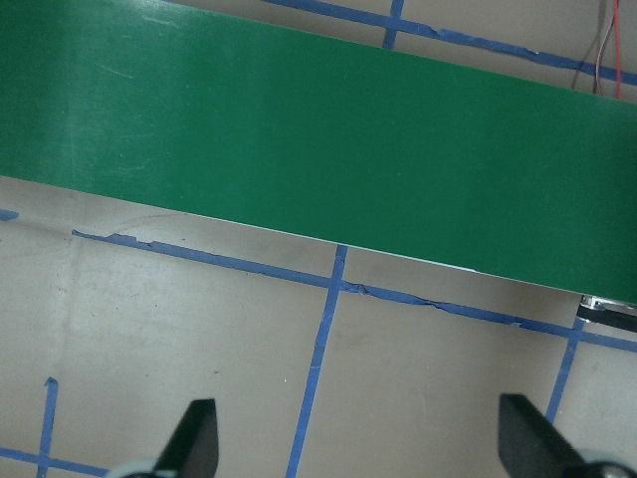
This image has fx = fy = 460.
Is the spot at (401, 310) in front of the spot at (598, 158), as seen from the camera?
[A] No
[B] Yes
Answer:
[A]
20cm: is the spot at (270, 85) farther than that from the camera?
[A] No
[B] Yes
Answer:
[B]
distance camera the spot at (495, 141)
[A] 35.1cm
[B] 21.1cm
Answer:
[A]
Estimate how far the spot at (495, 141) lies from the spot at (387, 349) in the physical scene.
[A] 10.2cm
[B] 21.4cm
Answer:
[B]
